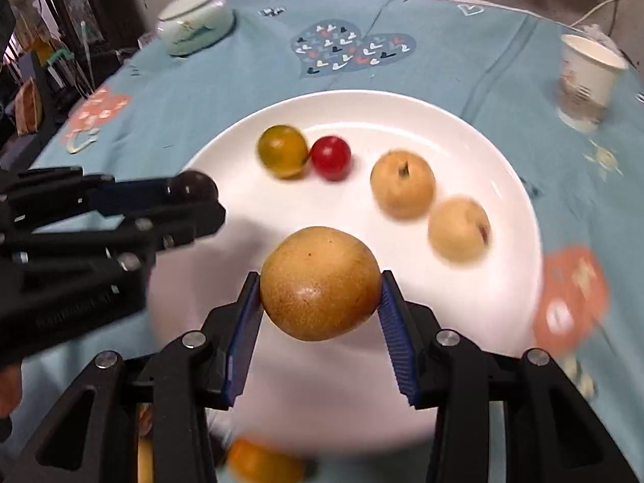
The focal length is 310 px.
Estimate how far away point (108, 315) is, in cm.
6.9
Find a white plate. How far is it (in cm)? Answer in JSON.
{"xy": [330, 395], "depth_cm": 14.6}
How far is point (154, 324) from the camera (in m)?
0.156
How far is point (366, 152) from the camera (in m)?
0.240
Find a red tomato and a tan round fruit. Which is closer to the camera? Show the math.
Red tomato: at (330, 155), depth ≈ 22.0 cm
Tan round fruit: at (319, 286), depth ≈ 9.9 cm
Depths: 9.9 < 22.0
Closer: tan round fruit
